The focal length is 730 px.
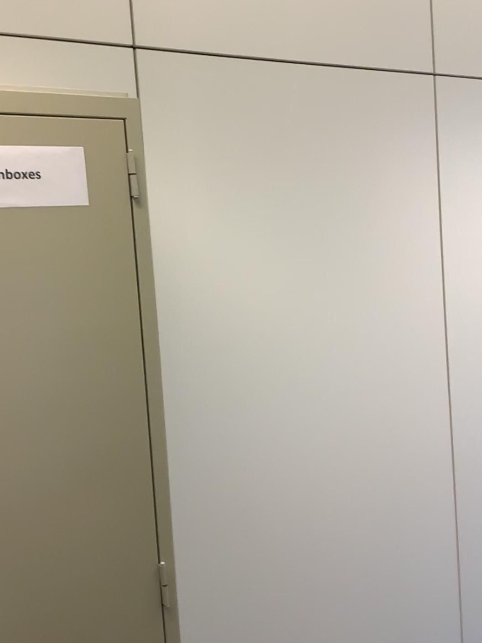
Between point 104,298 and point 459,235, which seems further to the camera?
point 459,235

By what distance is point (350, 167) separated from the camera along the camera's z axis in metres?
2.31

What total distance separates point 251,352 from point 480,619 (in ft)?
4.83

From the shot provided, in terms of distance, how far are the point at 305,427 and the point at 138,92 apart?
1.11m

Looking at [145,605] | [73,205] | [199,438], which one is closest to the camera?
[73,205]

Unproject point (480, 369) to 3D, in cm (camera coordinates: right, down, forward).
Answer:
(89, 18, 272)

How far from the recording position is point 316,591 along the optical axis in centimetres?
233

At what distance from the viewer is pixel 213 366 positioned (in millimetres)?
2077

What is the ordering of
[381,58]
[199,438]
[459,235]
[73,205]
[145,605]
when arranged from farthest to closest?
[459,235] > [381,58] > [199,438] > [145,605] > [73,205]

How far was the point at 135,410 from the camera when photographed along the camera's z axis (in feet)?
4.60

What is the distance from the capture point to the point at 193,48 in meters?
1.98

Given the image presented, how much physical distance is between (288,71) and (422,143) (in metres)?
0.60

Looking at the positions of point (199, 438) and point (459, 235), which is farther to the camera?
point (459, 235)

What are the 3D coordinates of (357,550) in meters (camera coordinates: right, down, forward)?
(0.38, 0.75, 2.41)

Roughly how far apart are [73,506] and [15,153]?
639 millimetres

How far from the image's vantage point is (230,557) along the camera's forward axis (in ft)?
7.04

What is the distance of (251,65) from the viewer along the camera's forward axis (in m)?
2.09

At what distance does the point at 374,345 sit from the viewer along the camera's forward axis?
241cm

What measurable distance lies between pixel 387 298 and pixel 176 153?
0.90 metres

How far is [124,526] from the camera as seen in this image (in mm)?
1402

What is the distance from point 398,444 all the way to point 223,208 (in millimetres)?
1035

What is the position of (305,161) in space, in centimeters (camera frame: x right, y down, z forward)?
(20, -49, 221)
